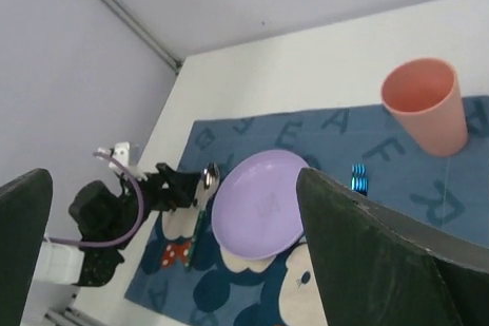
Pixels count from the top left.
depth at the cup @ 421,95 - 56.0 centimetres.
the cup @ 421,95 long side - 13.4 centimetres.
